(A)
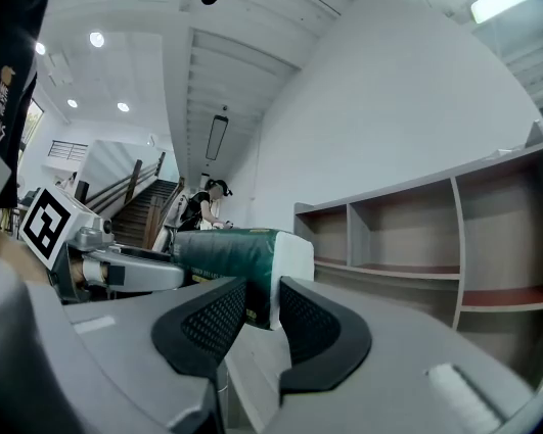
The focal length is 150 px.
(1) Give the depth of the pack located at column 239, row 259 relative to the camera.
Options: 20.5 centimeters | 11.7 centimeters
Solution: 11.7 centimeters
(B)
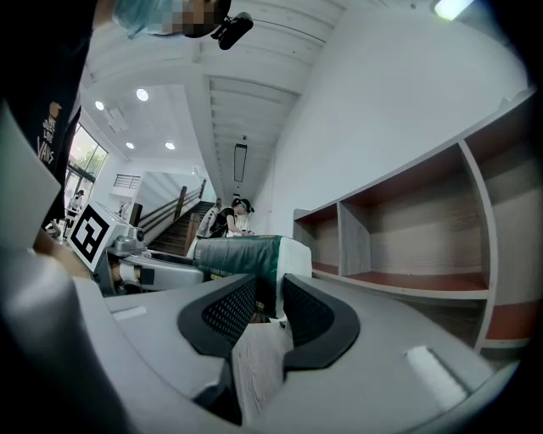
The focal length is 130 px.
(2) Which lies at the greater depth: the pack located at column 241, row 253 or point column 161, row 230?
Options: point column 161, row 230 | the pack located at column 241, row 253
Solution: point column 161, row 230
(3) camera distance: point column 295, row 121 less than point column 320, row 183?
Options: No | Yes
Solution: No
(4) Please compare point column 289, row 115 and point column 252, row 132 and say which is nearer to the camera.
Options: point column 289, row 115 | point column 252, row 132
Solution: point column 289, row 115
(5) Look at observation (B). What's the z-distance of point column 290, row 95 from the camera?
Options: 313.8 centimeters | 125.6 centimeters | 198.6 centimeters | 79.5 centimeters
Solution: 125.6 centimeters
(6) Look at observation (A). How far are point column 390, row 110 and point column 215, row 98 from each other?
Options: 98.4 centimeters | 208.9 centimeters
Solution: 208.9 centimeters
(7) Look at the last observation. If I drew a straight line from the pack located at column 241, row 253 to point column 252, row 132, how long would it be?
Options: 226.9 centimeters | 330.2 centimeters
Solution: 226.9 centimeters
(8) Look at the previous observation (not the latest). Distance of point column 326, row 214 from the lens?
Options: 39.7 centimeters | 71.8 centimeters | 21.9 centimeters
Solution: 71.8 centimeters
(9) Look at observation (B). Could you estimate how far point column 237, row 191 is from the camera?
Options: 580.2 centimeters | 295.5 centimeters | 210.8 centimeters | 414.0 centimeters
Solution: 414.0 centimeters
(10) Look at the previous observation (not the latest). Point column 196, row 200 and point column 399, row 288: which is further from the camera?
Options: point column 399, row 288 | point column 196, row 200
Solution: point column 196, row 200
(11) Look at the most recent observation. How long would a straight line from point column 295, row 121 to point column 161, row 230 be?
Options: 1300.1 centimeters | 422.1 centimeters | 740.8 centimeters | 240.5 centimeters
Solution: 422.1 centimeters
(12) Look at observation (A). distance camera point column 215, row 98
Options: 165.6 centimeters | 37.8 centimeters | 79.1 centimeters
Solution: 165.6 centimeters
